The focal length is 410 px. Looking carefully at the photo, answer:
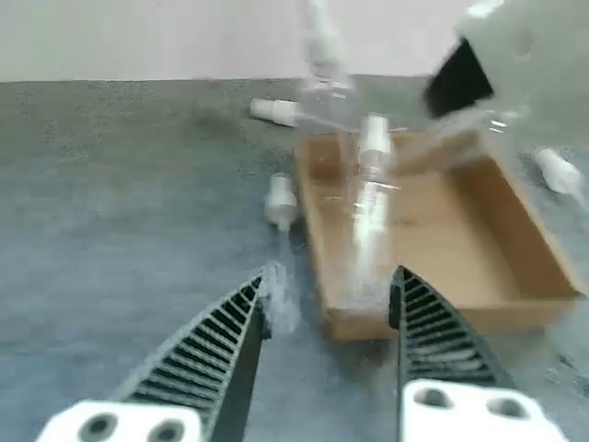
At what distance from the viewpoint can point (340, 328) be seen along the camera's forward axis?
0.251 metres

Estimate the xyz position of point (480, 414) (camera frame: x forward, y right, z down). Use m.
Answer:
(0.072, 0.032, 0.034)

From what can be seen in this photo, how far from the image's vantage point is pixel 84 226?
1.021 feet

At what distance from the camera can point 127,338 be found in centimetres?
26.0

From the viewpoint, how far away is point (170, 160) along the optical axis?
362mm

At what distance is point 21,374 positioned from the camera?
24.6 centimetres

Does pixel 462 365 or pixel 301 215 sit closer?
pixel 462 365

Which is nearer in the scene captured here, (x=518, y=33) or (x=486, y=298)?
(x=518, y=33)

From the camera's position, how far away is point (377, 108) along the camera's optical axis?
42.2cm

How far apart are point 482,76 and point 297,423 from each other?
0.653 ft

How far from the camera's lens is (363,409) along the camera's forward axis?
244mm

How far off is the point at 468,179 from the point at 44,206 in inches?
13.52

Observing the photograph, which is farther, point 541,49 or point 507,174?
point 507,174

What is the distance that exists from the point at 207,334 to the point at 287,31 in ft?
1.246

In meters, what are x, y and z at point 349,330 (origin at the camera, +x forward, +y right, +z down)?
(0.254, 0.034, 0.067)

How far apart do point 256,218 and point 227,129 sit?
0.114 m

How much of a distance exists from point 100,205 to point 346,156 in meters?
0.199

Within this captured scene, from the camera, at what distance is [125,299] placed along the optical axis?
0.902ft

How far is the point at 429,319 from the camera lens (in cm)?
10.2

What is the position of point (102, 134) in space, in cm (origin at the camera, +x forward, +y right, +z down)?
(37.8, -17.3, -7.7)

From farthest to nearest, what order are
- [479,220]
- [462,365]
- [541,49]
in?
[479,220], [541,49], [462,365]

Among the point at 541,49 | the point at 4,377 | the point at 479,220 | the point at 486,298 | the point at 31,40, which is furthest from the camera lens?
the point at 31,40

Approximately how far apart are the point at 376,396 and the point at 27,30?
436 mm
